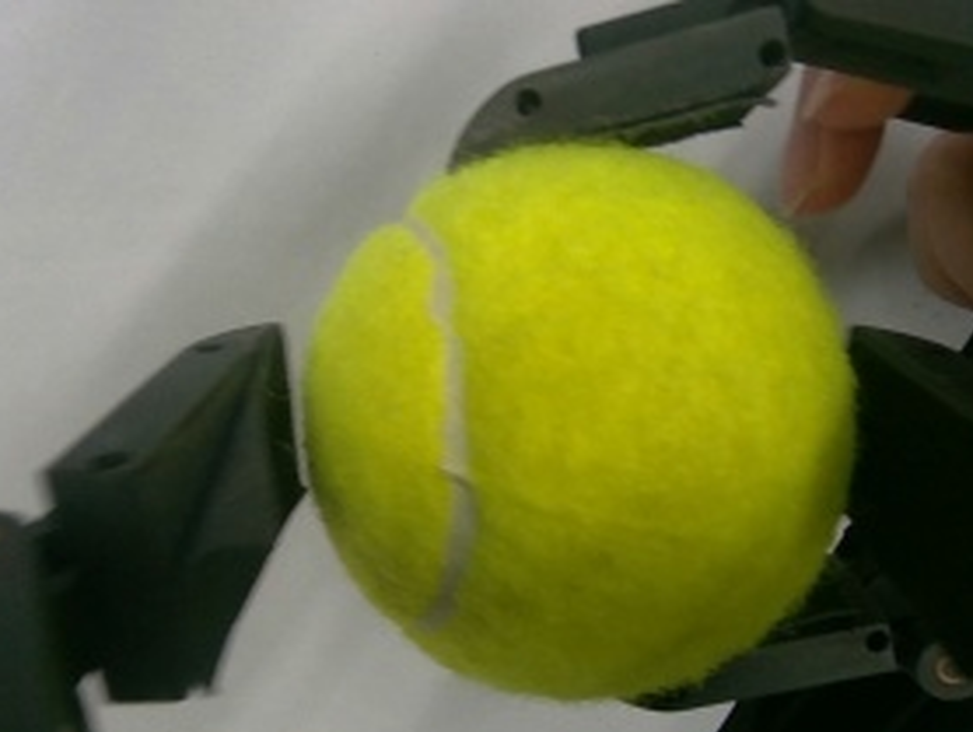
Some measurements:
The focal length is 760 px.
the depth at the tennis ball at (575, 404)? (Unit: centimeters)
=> Approximately 8.0 centimeters
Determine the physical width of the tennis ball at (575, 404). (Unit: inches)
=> Approximately 2.6 inches
